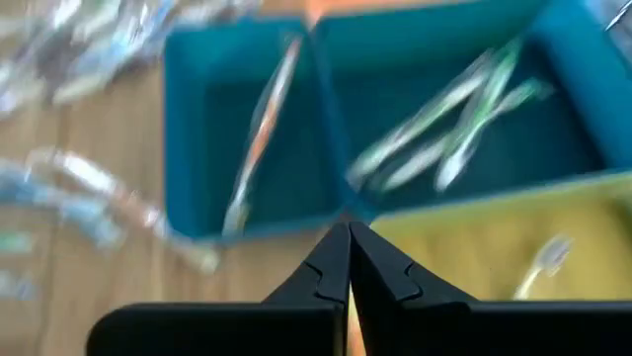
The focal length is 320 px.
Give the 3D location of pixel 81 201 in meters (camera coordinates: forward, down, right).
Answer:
(0.273, 0.020, -0.208)

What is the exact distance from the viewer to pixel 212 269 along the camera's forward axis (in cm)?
25.4

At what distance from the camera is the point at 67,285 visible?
251 millimetres

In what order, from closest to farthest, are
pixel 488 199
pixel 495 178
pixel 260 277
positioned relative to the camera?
pixel 488 199, pixel 260 277, pixel 495 178

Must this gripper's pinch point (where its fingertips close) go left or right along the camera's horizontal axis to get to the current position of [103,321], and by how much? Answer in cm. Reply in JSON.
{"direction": "left", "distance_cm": 3.4}

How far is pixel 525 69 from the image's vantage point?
0.329 m

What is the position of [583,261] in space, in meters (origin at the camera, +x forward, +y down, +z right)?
(0.266, 0.071, 0.219)

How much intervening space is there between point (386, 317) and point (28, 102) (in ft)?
1.303

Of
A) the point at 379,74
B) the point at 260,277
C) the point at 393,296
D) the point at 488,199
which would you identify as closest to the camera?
the point at 393,296

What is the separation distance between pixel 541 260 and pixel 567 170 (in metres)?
0.088

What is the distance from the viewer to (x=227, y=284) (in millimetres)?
256

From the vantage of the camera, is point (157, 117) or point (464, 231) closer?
point (464, 231)

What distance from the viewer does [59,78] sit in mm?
310

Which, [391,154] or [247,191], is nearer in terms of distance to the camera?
[247,191]

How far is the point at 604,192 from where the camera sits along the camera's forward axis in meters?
0.259

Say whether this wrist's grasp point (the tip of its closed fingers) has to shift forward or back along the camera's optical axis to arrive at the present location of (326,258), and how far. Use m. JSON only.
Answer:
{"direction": "back", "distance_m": 0.034}

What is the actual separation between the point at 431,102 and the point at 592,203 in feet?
0.546

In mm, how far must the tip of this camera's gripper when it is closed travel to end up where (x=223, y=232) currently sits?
172

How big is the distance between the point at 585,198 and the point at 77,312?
41.9 centimetres

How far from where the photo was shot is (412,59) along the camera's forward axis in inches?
13.13

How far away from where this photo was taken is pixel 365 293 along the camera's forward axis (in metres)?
0.079

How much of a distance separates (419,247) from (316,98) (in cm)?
16.2

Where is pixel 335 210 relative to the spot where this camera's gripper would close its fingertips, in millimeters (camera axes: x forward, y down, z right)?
(162, 9, 0)

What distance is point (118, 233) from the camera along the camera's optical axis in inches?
10.44

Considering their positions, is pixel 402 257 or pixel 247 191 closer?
pixel 402 257

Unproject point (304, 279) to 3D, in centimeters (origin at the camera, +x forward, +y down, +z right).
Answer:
(6.5, 2.1, -0.4)

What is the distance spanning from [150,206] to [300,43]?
19.4cm
